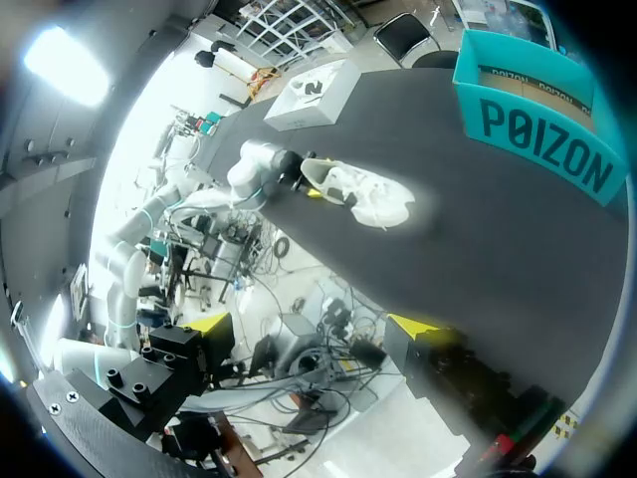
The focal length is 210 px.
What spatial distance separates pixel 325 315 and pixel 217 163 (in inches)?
55.51

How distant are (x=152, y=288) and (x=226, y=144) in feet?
12.936

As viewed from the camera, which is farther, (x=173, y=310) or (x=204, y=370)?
(x=173, y=310)

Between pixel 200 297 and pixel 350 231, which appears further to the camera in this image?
pixel 200 297

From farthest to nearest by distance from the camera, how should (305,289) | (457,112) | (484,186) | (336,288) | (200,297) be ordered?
(200,297) → (305,289) → (336,288) → (457,112) → (484,186)

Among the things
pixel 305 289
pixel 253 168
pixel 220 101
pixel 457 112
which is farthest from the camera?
pixel 220 101

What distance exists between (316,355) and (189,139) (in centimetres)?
446.9

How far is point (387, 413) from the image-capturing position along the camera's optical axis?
82.1 centimetres

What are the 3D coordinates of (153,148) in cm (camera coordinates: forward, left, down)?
(117.1, 122.1, -71.6)

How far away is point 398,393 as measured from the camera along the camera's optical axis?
83.3 cm

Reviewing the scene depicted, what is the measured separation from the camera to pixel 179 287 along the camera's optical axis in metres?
2.480

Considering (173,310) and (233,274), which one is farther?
(173,310)

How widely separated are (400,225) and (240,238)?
2081 millimetres

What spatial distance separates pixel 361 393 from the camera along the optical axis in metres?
0.837

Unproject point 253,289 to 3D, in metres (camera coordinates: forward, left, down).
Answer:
(2.023, 0.585, 0.480)

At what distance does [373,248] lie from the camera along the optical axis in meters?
0.444

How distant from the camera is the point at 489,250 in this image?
10.82 inches

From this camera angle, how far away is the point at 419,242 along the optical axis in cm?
37.6

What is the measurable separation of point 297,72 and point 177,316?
18.650 ft

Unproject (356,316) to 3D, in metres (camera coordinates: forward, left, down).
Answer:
(1.116, -0.255, 0.421)

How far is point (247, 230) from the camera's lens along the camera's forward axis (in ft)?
7.269

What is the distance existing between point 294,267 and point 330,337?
28.14 inches

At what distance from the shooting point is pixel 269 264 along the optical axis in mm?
1951
